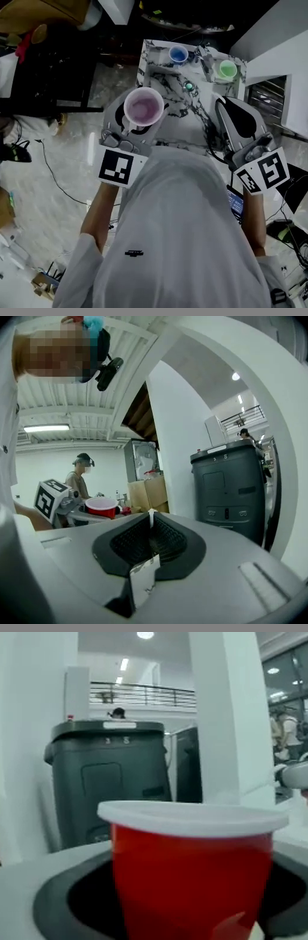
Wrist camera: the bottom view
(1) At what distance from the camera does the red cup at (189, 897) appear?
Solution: 6.6 centimetres
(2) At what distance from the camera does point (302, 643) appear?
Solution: 269.7 centimetres
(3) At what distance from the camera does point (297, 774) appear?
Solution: 13.3 centimetres
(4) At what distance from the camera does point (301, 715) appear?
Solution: 355.3 centimetres
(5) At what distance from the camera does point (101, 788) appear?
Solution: 73.3 centimetres
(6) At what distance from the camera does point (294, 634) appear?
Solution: 265.1 centimetres
